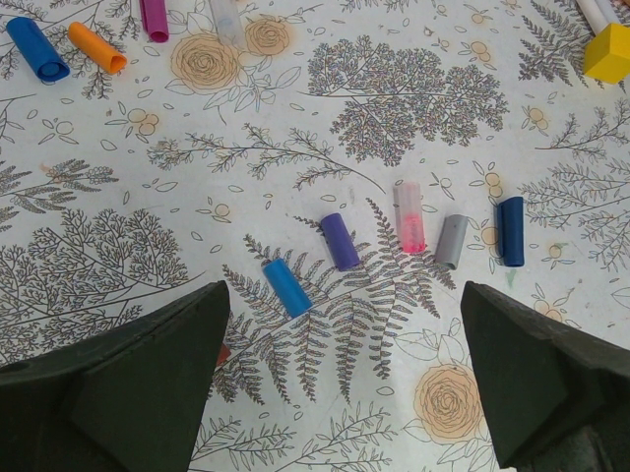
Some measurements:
Relative to the camera, the spot at (357,336) sits at a depth of 8.8 in.
The spot at (108,164) is at a depth of 9.2 in.
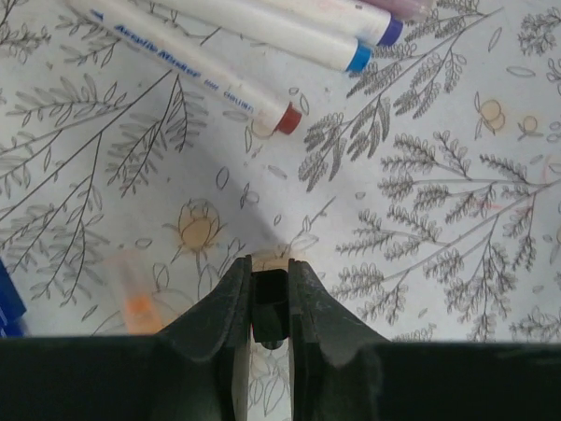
Relative to the camera, the spot at (345,183) sits at a depth of 6.5 in.
The spot at (521,284) is at a depth of 7.2 in.
